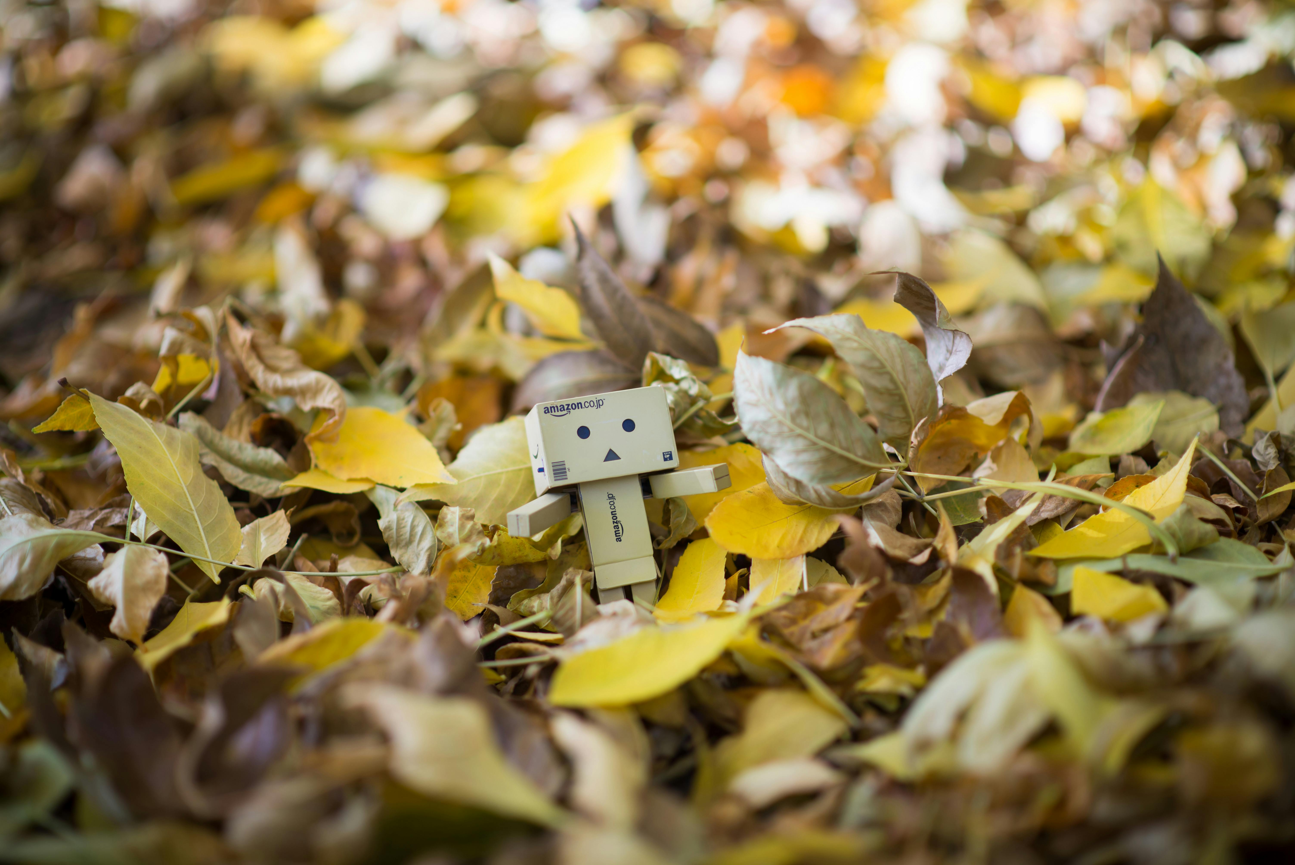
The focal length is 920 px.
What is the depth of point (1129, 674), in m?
0.258
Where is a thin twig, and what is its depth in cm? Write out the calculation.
Pixel: (1072, 495)
Edge pixels: (909, 472), (1176, 544)
Size in pixels = sqrt((1176 - 909)**2 + (544 - 472)**2) = 277 px
Physical size ~ 9.6 cm
Depth = focal length * physical size / size in pixels = 920 * 9.6 / 277 = 31.9 cm
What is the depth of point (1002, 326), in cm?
49.7
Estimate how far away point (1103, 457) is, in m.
0.398
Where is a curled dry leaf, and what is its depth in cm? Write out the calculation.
Pixel: (1177, 356)
Edge pixels: (1139, 325), (1246, 414)
Size in pixels = sqrt((1246 - 1139)**2 + (414 - 325)**2) = 139 px
Physical size ~ 6.5 cm
Depth = focal length * physical size / size in pixels = 920 * 6.5 / 139 = 43.0 cm
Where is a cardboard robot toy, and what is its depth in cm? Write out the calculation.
Pixel: (609, 478)
Edge pixels: (591, 395), (632, 597)
Size in pixels = sqrt((632 - 591)**2 + (597 - 395)**2) = 206 px
Physical size ~ 8.2 cm
Depth = focal length * physical size / size in pixels = 920 * 8.2 / 206 = 36.6 cm
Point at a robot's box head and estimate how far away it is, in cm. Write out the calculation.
Pixel: (600, 438)
Edge pixels: (530, 450), (671, 426)
Size in pixels = sqrt((671 - 530)**2 + (450 - 426)**2) = 143 px
Physical size ~ 5.6 cm
Depth = focal length * physical size / size in pixels = 920 * 5.6 / 143 = 36.0 cm
